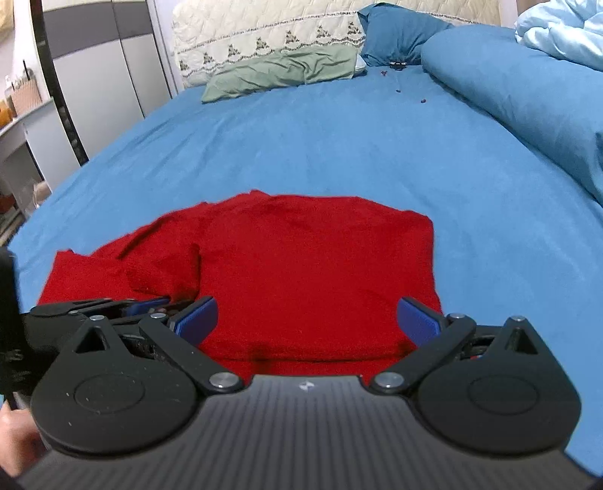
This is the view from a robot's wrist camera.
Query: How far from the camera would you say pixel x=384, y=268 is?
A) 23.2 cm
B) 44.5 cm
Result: A)
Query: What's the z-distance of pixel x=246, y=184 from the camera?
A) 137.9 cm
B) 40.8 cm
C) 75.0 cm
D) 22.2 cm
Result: B)
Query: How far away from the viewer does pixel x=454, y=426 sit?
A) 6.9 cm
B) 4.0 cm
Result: B)
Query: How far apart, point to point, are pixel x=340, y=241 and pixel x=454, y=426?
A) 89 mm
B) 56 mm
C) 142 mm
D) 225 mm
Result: D)
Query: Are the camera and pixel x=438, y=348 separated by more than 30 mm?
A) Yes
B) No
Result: A)
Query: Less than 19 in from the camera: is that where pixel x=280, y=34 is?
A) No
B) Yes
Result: A)
